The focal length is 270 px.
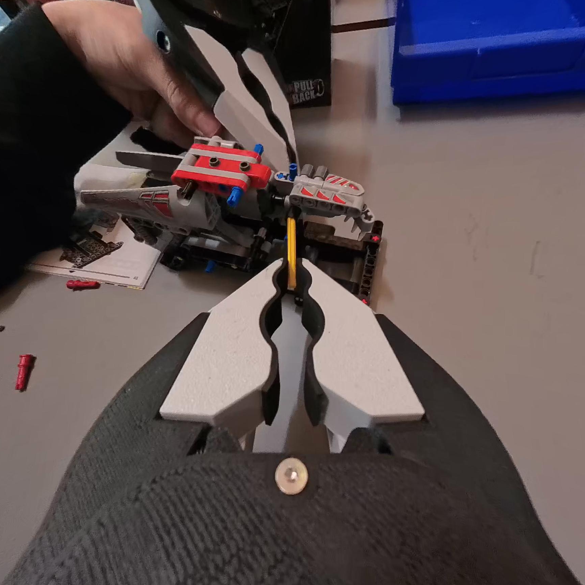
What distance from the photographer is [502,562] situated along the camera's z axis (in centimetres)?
4.2

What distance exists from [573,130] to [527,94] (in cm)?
5.4

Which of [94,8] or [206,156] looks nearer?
[206,156]

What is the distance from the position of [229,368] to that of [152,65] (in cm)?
19.3

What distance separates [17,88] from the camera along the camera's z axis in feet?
0.588

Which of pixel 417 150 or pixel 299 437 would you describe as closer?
pixel 299 437

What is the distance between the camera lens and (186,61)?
14.3 cm

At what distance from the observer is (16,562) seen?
0.155m

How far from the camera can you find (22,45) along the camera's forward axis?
17.2 cm

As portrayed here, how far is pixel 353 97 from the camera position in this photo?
28.4cm

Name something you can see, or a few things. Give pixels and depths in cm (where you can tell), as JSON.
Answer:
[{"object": "blue bin", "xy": [502, 30]}, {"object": "dark box", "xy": [283, 30], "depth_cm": 22.7}, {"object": "open booklet", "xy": [107, 263], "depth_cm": 23.5}, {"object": "thin yellow rod", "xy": [290, 242], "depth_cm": 14.4}, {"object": "half-built lego model", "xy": [248, 213], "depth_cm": 15.9}, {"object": "tabletop", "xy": [494, 277], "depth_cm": 18.4}]

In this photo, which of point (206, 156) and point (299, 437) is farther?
point (299, 437)

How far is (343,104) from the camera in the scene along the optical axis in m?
0.280

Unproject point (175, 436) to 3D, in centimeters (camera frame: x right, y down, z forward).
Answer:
(-2.5, 3.1, 6.0)

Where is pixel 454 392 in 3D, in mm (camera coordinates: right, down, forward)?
(41, 25, 70)

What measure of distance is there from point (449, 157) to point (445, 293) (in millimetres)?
130

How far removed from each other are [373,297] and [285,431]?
0.103 meters

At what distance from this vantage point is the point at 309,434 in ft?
0.530
